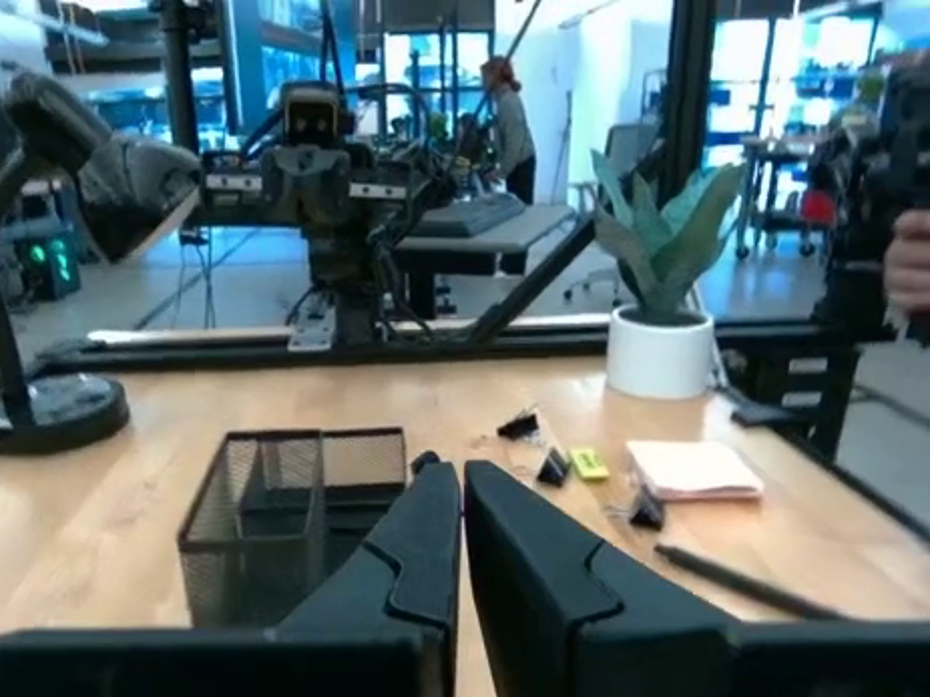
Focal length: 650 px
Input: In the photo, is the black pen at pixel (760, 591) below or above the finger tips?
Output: below
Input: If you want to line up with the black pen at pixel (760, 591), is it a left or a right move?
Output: right
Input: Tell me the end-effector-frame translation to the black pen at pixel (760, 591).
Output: 7.4 inches right; 7.0 inches down; 7.6 inches forward
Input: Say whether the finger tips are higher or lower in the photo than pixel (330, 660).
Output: higher
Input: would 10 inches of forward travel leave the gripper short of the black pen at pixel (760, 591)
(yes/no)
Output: no
